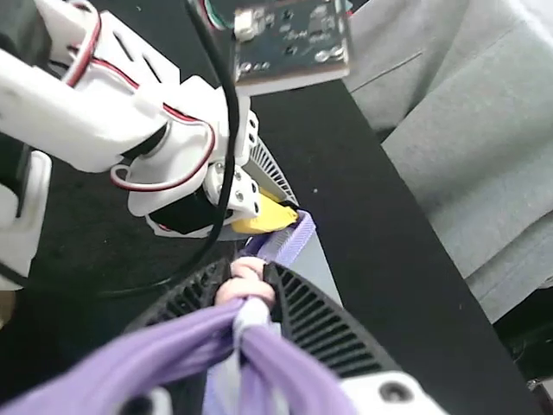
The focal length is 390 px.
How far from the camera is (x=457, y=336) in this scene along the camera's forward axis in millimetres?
438

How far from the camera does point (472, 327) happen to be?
45.9 centimetres

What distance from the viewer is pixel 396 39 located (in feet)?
2.034

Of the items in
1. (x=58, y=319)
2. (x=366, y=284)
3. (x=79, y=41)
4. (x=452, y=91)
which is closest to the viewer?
(x=79, y=41)

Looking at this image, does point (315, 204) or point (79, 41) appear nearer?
point (79, 41)

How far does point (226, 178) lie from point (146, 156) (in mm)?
35

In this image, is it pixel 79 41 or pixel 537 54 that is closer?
pixel 79 41

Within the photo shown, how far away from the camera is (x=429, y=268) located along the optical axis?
483 mm

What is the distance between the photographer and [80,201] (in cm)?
31.4

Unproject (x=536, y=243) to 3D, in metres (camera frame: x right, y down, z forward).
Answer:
(0.390, 0.060, 0.579)

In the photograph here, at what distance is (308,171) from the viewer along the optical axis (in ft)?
1.558

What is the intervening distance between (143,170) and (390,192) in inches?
16.99

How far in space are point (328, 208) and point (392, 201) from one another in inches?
4.76

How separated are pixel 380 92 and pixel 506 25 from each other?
195mm

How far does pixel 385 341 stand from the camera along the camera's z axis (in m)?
0.385

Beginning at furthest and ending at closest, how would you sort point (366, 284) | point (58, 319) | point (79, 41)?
point (366, 284)
point (58, 319)
point (79, 41)

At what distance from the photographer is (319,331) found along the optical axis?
0.095 meters

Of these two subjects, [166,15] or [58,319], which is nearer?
[58,319]

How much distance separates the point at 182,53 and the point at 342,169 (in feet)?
0.821

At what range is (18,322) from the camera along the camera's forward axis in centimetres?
24.5

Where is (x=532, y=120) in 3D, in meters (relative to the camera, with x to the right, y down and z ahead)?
(0.347, -0.109, 0.522)

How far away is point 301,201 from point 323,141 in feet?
0.416

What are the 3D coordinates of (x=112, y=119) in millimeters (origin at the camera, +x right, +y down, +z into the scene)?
(-58, -30, 143)
